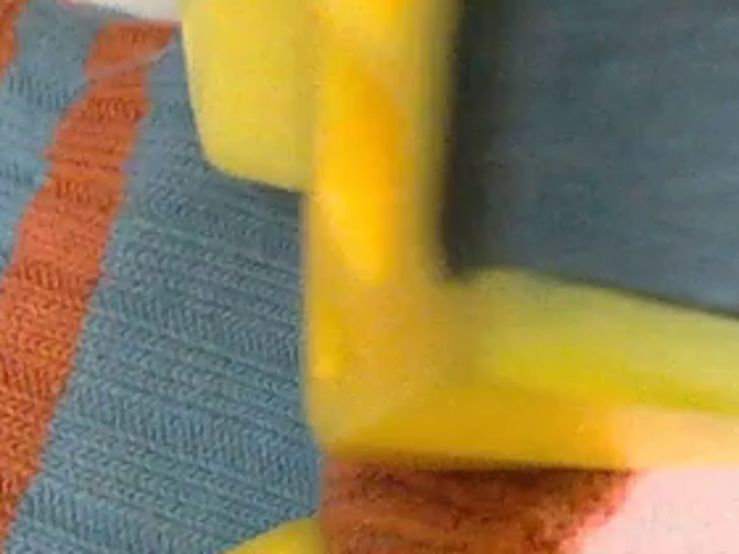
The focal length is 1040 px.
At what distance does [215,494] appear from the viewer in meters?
0.118

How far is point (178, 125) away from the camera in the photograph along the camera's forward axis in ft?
0.415

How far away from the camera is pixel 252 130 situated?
0.103 metres

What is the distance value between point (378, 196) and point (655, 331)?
0.051ft

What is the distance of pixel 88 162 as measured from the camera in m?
0.123

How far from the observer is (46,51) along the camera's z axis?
0.127 meters

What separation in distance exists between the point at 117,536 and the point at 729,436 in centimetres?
8.0

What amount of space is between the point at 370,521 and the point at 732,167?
5.1 cm

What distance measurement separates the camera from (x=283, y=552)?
0.087m

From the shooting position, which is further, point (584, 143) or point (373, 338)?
point (373, 338)

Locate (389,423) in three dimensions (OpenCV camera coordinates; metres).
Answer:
(0.001, 0.008, 0.058)

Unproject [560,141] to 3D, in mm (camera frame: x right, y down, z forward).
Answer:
(6, -5, 35)

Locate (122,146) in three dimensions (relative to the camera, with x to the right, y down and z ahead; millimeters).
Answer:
(-30, -16, 124)

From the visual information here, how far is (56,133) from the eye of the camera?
0.123 metres

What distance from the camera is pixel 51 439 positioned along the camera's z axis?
0.114m

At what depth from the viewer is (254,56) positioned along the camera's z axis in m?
0.097
